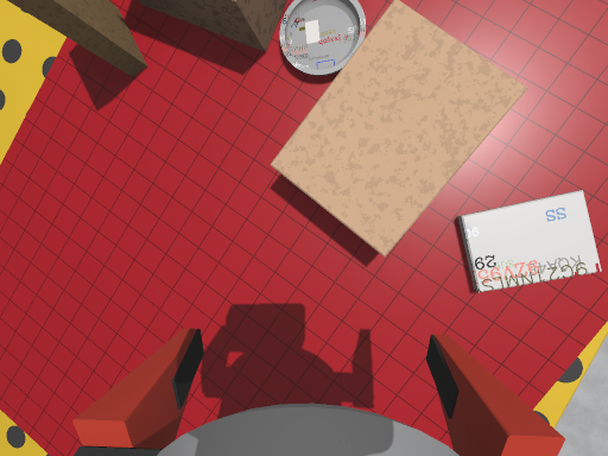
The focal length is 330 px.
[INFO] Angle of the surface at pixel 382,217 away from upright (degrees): 90 degrees
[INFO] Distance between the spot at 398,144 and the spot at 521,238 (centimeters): 8.5 cm
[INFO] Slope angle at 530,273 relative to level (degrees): 0 degrees
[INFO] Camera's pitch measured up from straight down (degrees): 10 degrees
